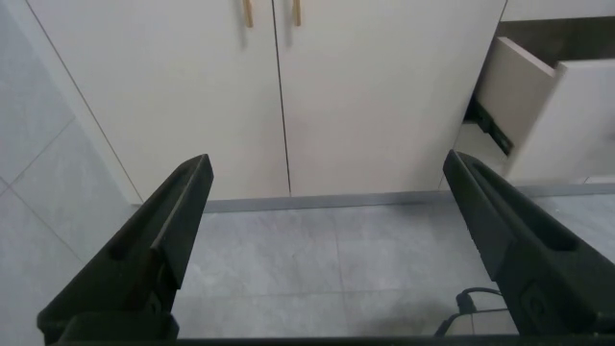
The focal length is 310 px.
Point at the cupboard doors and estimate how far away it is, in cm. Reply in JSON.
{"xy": [287, 86], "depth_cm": 64.7}
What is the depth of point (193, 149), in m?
0.741
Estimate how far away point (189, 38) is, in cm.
56.3
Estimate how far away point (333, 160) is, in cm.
80.4
